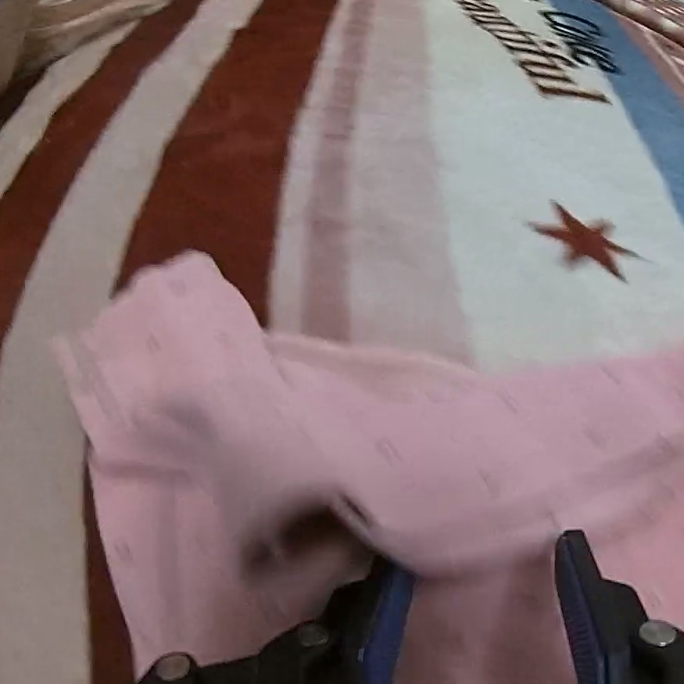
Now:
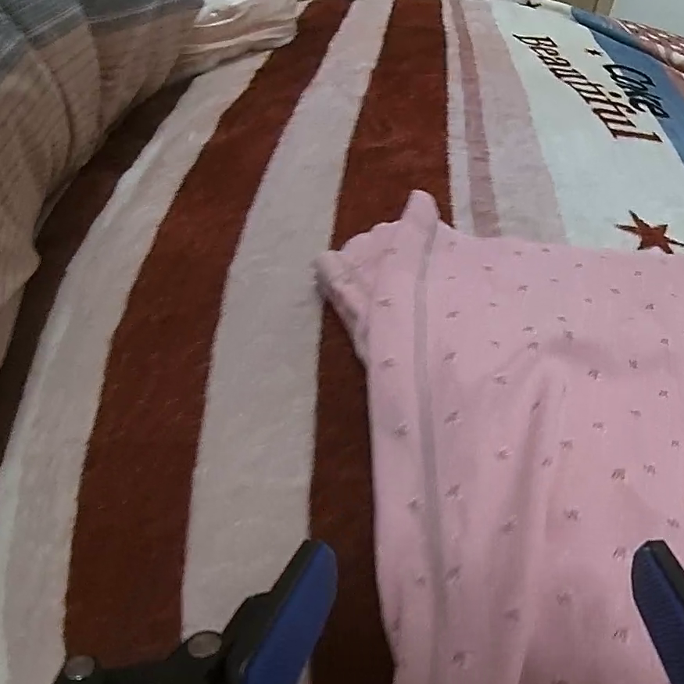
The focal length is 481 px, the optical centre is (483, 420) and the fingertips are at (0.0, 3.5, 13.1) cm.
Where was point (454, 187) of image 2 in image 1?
[289, 183]
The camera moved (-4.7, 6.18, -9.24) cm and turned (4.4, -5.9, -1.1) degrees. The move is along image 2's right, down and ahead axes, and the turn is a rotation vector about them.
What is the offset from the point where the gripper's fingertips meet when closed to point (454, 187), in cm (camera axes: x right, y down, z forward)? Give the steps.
In image 1: (289, 183)
Lens distortion: too large to triangulate
Depth: about 29.8 cm
Right of the camera: about -2.0 cm
Down from the camera: about -15.8 cm
From the fingertips = (right, down, depth) - fingertips = (-2.0, -15.8, 29.8) - (0.0, 3.5, 13.1) = (-2.0, -19.3, 16.7) cm
If I closed now, would that point be between the fingertips? no
